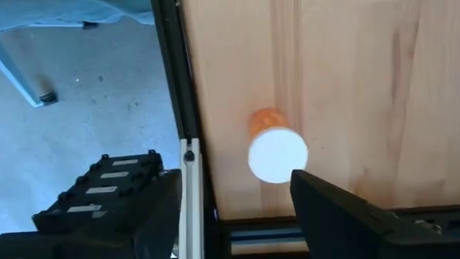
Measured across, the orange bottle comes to 4 cm.
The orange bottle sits 20 cm from the camera.
